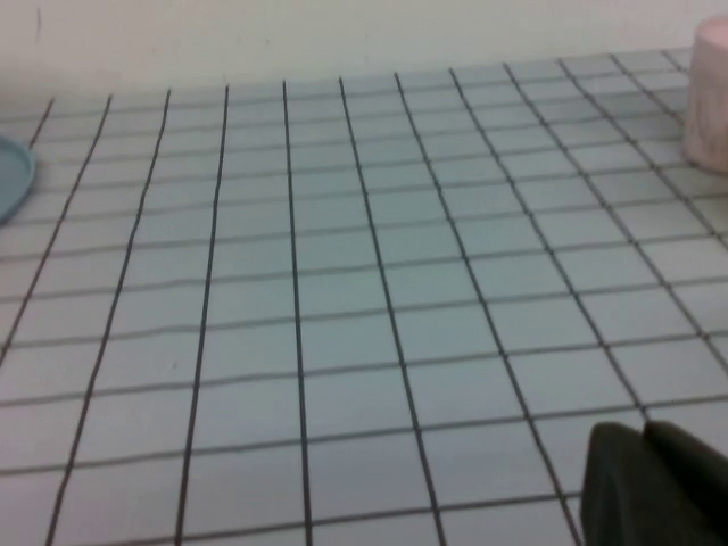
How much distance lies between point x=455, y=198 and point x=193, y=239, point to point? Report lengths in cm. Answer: 15.8
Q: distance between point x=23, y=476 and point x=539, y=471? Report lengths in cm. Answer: 20.0
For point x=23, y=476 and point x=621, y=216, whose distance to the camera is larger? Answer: point x=621, y=216
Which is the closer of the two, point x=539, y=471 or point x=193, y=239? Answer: point x=539, y=471
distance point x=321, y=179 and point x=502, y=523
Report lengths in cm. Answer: 25.5
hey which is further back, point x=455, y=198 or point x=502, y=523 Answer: point x=455, y=198
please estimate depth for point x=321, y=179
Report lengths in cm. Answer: 44.0
